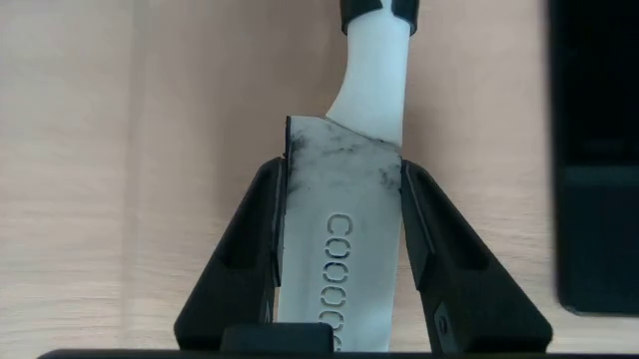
From this vantage point, how far off is pixel column 134, row 33?
a. 125.7 cm b. 65.3 cm c. 17.7 cm d. 34.0 cm

c

Which one is closer up, pixel column 267, row 155 or pixel column 205, row 338?
a. pixel column 267, row 155 b. pixel column 205, row 338

b

For pixel column 368, row 157 and pixel column 200, row 314, whose distance to the camera is larger?
a. pixel column 368, row 157 b. pixel column 200, row 314

a

What's the depth to pixel column 173, row 159?
a. 16.9 cm b. 23.6 cm c. 12.0 cm

a

Pixel column 329, row 153: less than 20 cm from camera?
a. Yes b. No

a

